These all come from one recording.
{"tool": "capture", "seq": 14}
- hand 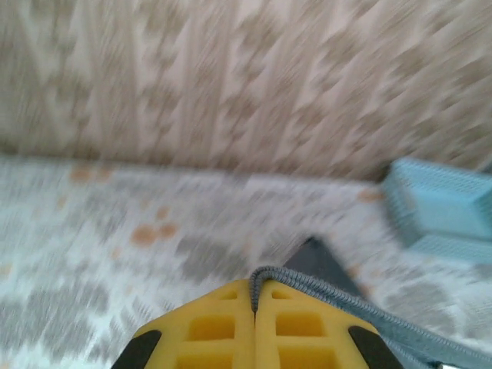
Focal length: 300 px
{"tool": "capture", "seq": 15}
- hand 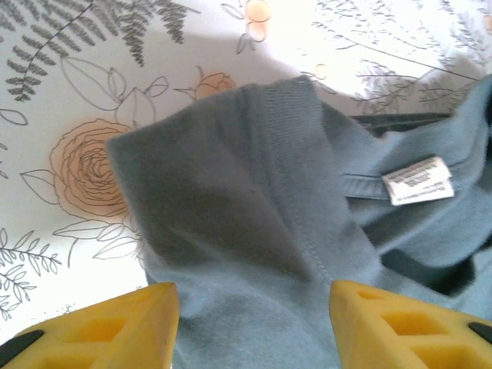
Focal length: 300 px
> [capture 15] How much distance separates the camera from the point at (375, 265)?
129 mm
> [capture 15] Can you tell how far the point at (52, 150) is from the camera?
113 mm
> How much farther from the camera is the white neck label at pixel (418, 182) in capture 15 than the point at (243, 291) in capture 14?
51 mm
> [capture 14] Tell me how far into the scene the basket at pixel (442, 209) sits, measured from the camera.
736 mm
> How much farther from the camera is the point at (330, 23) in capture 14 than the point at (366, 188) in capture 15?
319 mm
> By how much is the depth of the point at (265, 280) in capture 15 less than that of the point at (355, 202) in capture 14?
579 mm
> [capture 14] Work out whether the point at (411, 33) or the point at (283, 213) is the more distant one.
The point at (283, 213)
